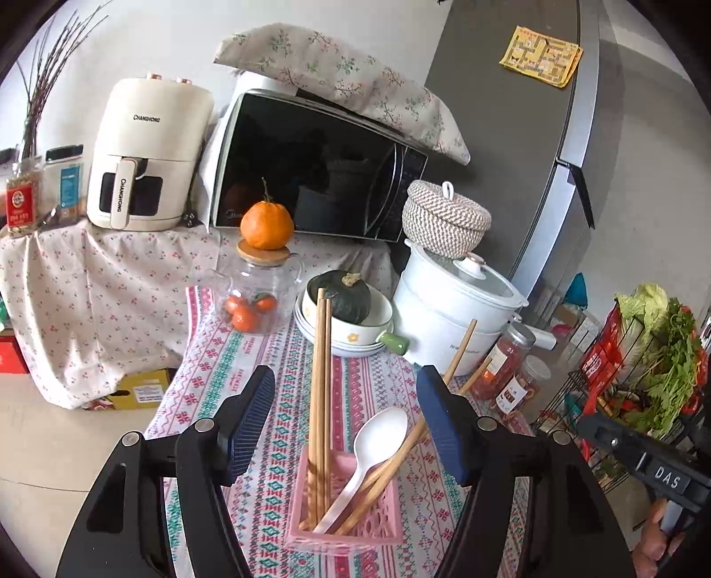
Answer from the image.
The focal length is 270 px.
Estimate how far from the lens the white spoon at (369, 449) is. Measure in centimetres. Round it. I'd say 19 centimeters.
closer to camera: the spot at pixel (121, 257) or the spot at pixel (385, 249)? I'd say the spot at pixel (121, 257).
Checking: how far is the table at (221, 374) from my camera right now in centimetres? Round it. Around 33 centimeters.
The spot at pixel (308, 463) vs the spot at pixel (361, 94): is the first one nearer the camera? Reply YES or NO. YES
Which is at less depth: the spot at pixel (473, 154) or the spot at pixel (217, 223)? The spot at pixel (217, 223) is in front.
